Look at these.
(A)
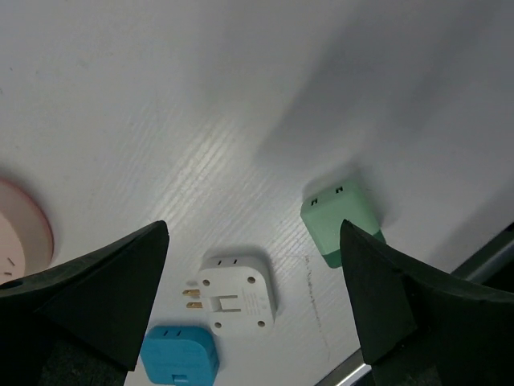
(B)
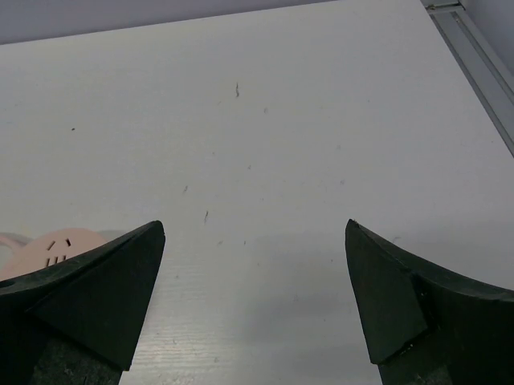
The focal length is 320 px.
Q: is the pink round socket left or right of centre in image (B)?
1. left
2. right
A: 1
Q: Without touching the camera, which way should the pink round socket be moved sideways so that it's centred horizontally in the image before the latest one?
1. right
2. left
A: 1
